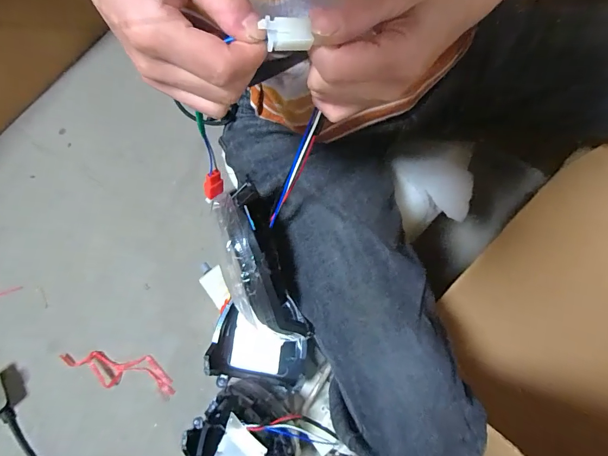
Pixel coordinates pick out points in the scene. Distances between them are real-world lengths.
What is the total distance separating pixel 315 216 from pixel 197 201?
22.45 inches

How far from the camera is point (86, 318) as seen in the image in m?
0.71

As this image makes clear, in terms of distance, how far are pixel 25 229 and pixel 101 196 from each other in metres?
0.19

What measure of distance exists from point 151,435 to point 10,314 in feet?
1.29

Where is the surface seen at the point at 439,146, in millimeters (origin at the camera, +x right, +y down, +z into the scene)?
(178, -109, 489)

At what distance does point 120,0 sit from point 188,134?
2.521 feet

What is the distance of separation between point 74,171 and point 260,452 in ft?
2.54

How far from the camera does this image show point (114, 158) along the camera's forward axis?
0.86 m

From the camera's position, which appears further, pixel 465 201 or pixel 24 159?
pixel 24 159

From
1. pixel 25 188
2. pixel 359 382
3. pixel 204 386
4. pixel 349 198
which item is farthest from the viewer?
pixel 25 188

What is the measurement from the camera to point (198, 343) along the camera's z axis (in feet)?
2.44

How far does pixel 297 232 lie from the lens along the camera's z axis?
336 millimetres

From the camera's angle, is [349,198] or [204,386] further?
[204,386]

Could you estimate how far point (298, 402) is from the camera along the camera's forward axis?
518 mm

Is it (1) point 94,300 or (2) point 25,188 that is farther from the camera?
(2) point 25,188

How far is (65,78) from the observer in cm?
93.0

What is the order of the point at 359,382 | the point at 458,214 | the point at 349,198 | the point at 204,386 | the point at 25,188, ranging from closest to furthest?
the point at 359,382 → the point at 349,198 → the point at 458,214 → the point at 204,386 → the point at 25,188

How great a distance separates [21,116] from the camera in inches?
36.05

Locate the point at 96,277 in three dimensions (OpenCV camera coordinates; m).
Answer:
(-0.458, 0.109, 0.761)

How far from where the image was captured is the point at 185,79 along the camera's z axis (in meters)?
0.16

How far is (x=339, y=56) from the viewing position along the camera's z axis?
16.9 cm

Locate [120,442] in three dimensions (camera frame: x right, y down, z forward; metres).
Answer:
(-0.336, 0.387, 0.654)

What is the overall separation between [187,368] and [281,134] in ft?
1.81
